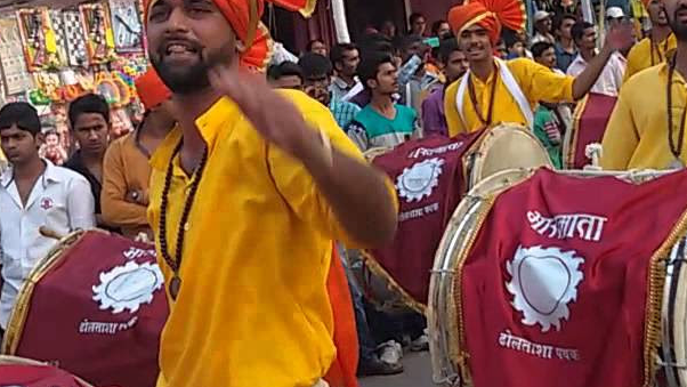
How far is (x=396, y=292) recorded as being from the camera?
6557 mm

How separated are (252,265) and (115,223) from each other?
3.36 m

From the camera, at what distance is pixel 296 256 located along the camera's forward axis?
2528 mm

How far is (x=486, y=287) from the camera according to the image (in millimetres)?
3646

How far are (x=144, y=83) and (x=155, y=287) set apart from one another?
6.41ft

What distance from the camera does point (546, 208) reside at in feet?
11.9

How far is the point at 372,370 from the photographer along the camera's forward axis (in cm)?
729

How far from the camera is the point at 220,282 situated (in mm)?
2496

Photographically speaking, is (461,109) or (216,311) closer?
(216,311)

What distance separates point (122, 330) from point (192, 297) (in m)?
1.14

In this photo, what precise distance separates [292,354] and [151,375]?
46.2 inches

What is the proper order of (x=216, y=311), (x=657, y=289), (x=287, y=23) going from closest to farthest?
(x=216, y=311), (x=657, y=289), (x=287, y=23)

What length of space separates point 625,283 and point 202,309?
4.39 ft

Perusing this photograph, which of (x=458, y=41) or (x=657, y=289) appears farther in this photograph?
(x=458, y=41)

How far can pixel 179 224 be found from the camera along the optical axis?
2.63 metres

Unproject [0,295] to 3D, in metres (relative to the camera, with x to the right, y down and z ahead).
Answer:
(-1.57, 0.46, 5.74)

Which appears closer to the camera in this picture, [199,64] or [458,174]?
[199,64]

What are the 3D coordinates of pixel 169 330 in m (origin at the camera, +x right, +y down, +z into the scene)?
(-0.36, 0.29, 2.62)

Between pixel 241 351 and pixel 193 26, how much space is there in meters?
0.68

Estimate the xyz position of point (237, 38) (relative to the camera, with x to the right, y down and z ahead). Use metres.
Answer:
(-0.23, -0.34, 2.70)

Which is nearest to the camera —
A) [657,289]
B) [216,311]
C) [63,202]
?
[216,311]

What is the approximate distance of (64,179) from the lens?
18.3 ft

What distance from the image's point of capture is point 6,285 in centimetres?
565
